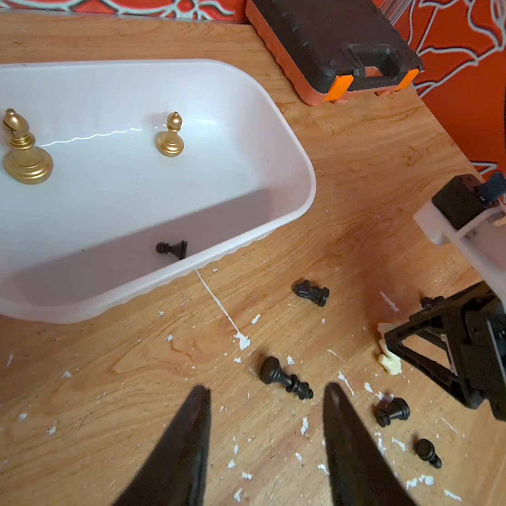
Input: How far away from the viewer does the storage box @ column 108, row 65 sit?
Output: About 9.0 inches
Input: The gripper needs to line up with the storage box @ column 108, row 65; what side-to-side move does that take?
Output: Left 4.6 inches
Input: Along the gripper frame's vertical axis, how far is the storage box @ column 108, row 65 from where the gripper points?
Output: Up 3.4 inches
